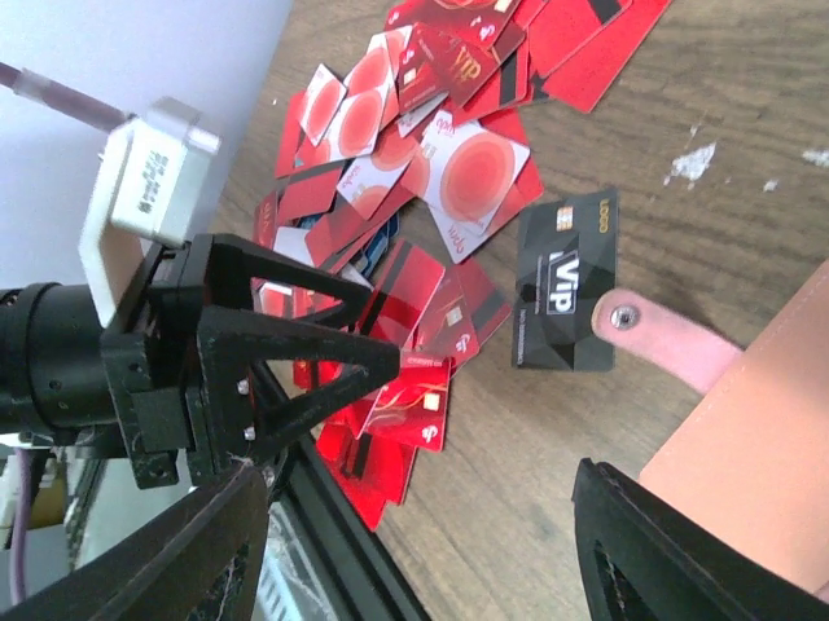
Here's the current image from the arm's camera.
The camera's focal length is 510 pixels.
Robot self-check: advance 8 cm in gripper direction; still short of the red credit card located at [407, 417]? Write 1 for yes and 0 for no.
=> 1
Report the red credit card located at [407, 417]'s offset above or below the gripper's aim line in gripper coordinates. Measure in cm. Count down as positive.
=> 11.4
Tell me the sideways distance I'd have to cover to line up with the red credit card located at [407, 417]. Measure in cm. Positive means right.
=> -0.7
